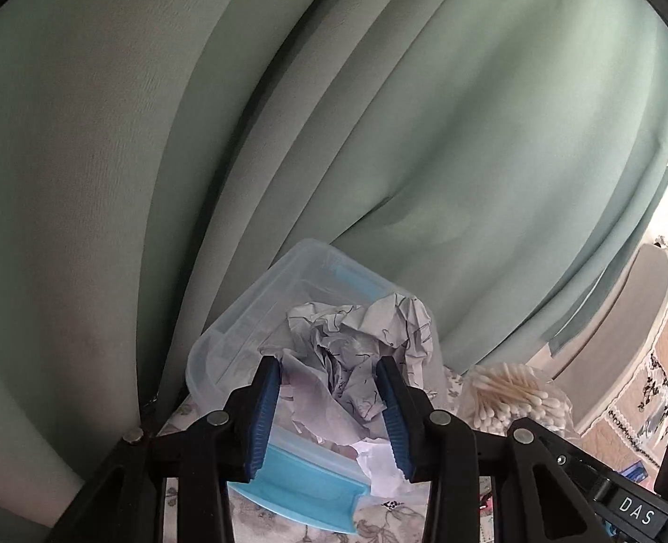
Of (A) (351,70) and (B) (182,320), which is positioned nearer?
(A) (351,70)

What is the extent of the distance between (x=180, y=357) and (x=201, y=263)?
0.163m

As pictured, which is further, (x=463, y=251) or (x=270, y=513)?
(x=463, y=251)

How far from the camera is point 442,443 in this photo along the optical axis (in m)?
0.064

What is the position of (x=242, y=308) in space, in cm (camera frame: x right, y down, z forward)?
(-7.2, 2.9, 22.0)

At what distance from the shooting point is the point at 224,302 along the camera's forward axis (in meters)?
0.424

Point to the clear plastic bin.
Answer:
(251,324)

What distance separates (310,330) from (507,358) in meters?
0.584

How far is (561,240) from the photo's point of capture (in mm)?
393

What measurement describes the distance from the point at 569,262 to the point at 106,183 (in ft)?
2.045

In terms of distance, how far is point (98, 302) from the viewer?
133mm

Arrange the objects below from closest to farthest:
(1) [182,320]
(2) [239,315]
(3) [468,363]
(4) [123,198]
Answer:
(4) [123,198] → (2) [239,315] → (1) [182,320] → (3) [468,363]

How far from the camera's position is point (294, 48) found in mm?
232

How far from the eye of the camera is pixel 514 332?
19.81 inches

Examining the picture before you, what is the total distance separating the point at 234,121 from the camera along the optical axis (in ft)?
0.835

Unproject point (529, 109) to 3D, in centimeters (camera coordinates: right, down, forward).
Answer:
(30.1, -25.5, 31.7)

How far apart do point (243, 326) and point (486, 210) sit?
0.393 metres

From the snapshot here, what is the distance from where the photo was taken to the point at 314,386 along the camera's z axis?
10.9cm
